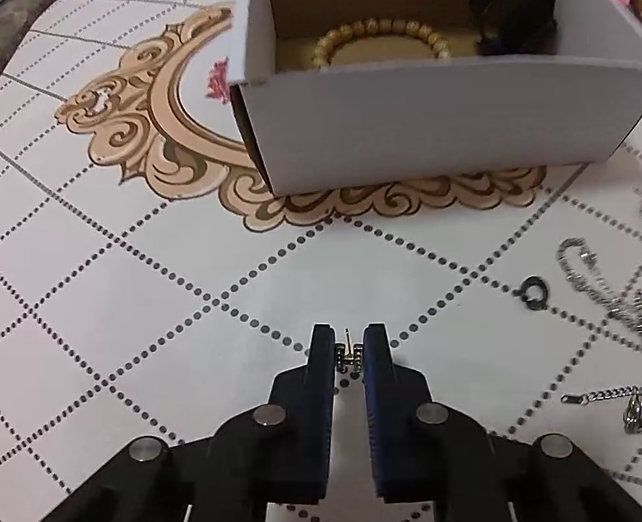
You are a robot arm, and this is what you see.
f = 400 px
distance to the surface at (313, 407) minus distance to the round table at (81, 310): -77 mm
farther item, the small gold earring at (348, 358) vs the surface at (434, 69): the small gold earring at (348, 358)
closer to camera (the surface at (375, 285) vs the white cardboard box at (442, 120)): the white cardboard box at (442, 120)
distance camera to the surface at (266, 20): 174 mm
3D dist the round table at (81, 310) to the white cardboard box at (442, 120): 177 mm
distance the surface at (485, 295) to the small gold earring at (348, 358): 61 mm
